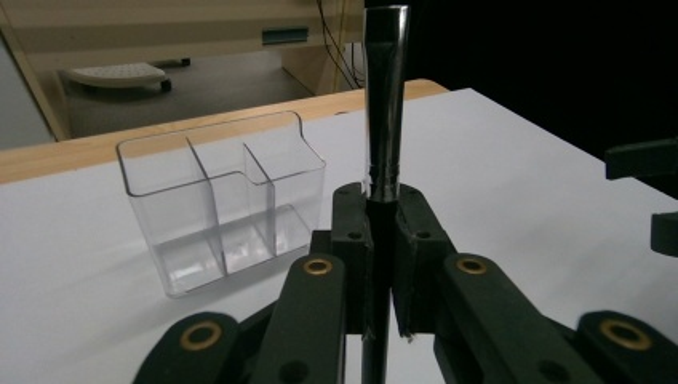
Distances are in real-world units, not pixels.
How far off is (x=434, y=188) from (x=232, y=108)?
151.8cm

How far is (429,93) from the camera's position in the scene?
0.645 meters

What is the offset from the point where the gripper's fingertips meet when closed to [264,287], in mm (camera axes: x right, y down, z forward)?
(-68, 67, 157)

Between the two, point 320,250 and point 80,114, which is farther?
point 80,114

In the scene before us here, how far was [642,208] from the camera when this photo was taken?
401 mm

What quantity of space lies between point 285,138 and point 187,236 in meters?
0.111

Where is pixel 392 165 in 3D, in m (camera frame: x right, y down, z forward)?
(0.013, -0.007, 0.087)

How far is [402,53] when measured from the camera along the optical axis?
7.7 centimetres

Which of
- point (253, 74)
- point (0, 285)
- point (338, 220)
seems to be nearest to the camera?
point (338, 220)

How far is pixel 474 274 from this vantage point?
6.9cm

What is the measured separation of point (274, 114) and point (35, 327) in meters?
0.217

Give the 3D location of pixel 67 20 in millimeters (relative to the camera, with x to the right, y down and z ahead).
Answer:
(-846, -536, 1073)

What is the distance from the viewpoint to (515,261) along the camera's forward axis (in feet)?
1.045

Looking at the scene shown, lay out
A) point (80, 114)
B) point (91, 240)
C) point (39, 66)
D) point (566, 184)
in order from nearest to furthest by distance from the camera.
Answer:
point (91, 240)
point (566, 184)
point (39, 66)
point (80, 114)

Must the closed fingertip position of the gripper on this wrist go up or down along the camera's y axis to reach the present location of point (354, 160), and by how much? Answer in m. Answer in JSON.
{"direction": "up", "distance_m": 0.045}

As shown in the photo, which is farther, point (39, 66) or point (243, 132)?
point (39, 66)

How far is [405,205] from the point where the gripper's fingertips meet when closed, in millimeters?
21

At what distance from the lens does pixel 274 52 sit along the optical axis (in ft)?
7.683

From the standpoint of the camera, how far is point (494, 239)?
0.339m

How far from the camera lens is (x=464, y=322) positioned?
6.2 centimetres

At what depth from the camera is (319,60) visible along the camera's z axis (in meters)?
1.801

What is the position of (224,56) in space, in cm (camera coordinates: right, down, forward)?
(-72.4, -85.2, 217.6)

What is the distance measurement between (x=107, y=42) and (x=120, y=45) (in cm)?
3.8

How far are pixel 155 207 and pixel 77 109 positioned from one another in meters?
1.754

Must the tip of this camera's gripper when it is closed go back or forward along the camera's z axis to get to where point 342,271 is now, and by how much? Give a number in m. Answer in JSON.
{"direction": "back", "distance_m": 0.042}

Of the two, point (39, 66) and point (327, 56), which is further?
point (327, 56)

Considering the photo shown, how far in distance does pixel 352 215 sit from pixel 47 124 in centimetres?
152.2
